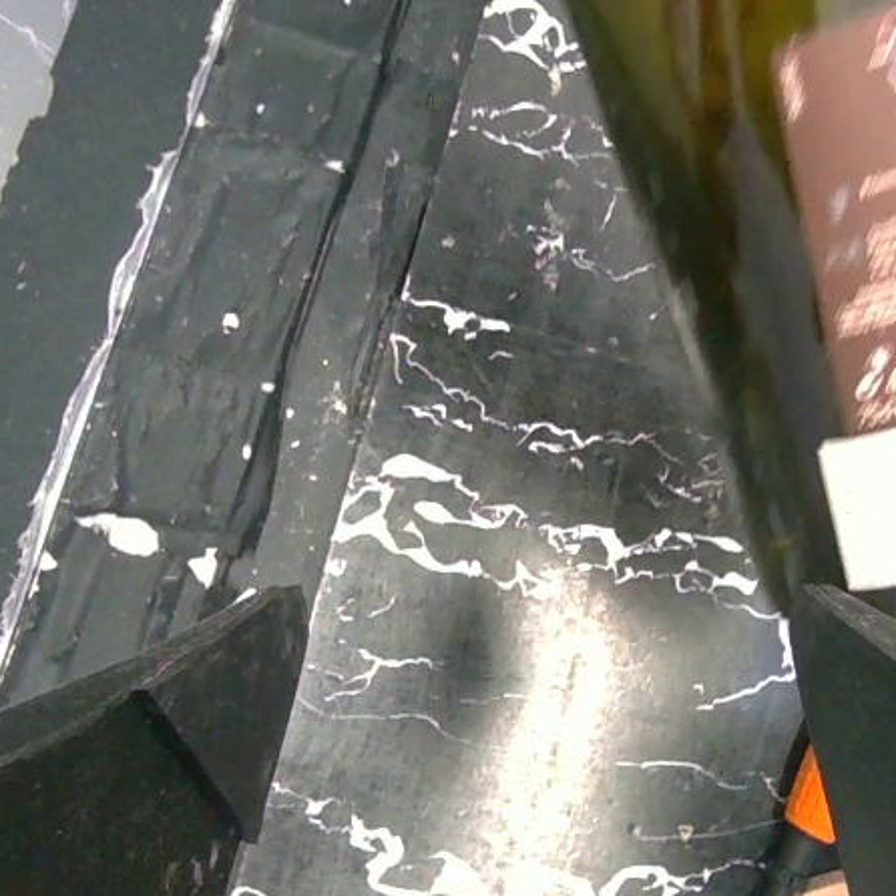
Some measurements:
1. To shove the green wine bottle at 808,115 toward the middle of the image, which side of it do you press on, right or left? Format: JSON
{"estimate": "right"}
2. Suppose a robot drags the green wine bottle at 808,115 a little to the right. Relative to the image, is that away from the centre or toward the centre? Format: JSON
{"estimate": "away from the centre"}
